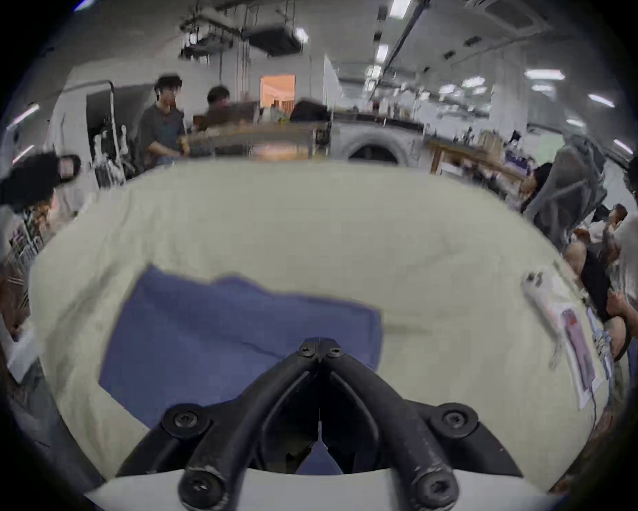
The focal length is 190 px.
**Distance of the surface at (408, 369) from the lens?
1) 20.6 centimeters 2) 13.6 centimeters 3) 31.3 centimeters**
2) 13.6 centimeters

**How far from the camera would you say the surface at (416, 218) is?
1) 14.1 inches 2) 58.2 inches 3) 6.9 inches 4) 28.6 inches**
1) 14.1 inches

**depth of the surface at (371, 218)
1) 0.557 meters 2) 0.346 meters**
2) 0.346 meters

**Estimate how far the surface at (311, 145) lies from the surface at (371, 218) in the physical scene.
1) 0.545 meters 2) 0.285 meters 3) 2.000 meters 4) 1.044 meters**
4) 1.044 meters

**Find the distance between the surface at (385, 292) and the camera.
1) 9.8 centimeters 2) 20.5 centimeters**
2) 20.5 centimeters

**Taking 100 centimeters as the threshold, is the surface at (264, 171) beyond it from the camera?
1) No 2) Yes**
1) No

